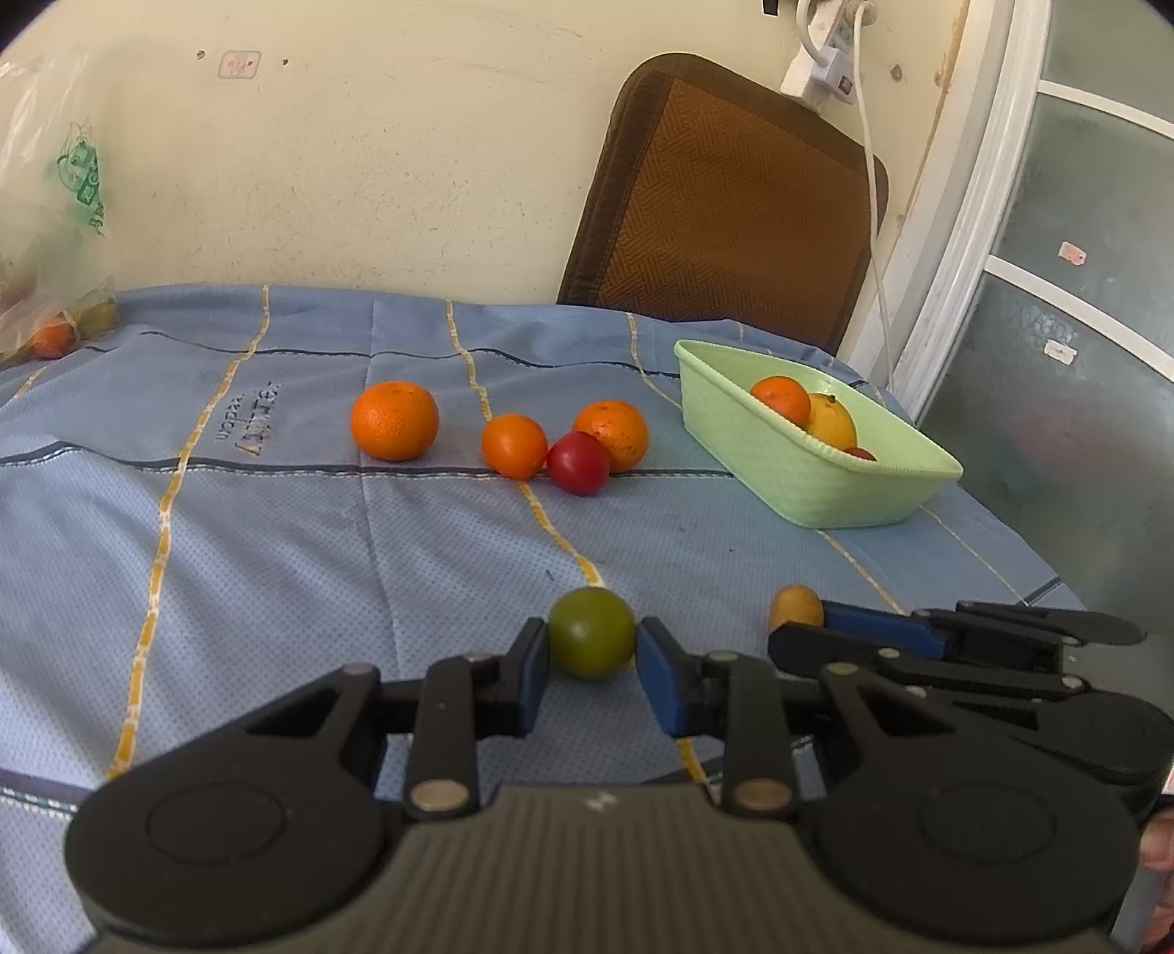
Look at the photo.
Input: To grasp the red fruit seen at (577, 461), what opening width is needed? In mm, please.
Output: 29 mm
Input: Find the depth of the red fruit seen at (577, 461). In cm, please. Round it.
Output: 24 cm
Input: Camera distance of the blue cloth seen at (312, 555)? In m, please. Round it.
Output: 0.17 m
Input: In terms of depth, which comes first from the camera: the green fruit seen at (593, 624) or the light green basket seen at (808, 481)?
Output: the green fruit
